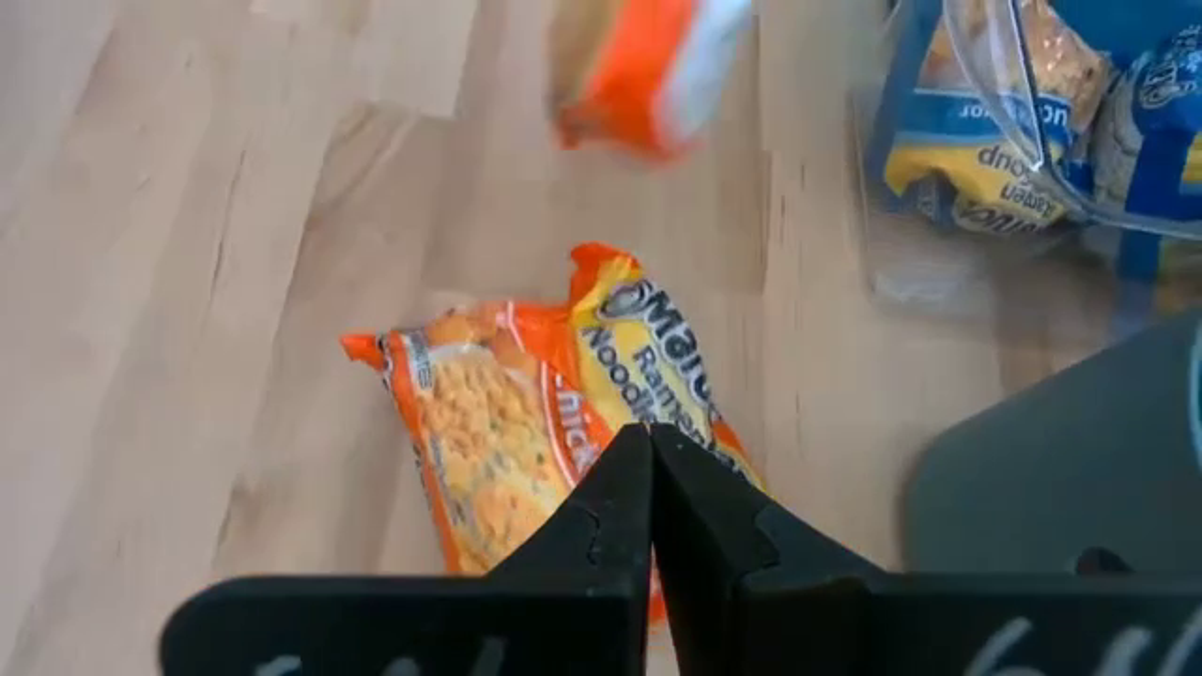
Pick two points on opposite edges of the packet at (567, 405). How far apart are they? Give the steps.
True size ≈ 9.4 cm
Edges: (419, 463), (699, 355)
Size in pixels = √((699 - 419)² + (463 - 355)²) = 300 px
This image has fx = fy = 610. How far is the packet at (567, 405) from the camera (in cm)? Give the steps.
Distance from the camera = focal length · true size / size in pixels = 610 · 9.4 / 300 = 19.1 cm
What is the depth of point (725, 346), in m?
0.25
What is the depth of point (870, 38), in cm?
32.7
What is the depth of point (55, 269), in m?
0.21
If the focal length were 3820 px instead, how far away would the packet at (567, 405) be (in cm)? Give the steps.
Distance from the camera = focal length · true size / size in pixels = 3820 · 9.4 / 300 = 119.7 cm
